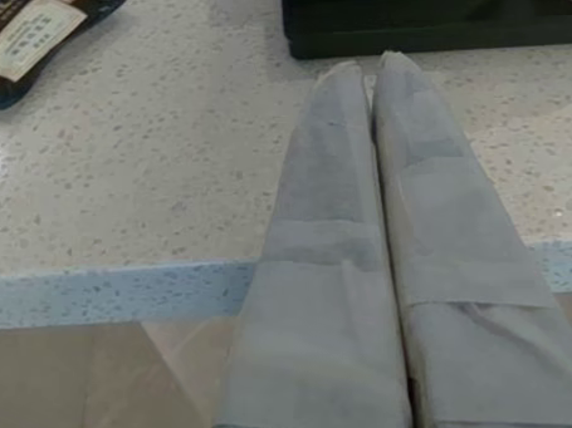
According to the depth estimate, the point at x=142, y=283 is 319 mm from the camera.
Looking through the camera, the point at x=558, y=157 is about 339 mm away.
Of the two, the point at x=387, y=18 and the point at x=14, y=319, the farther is the point at x=387, y=18.
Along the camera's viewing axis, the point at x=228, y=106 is 364 mm out.
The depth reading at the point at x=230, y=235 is 321 mm.
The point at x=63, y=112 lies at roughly 365 mm from the camera.
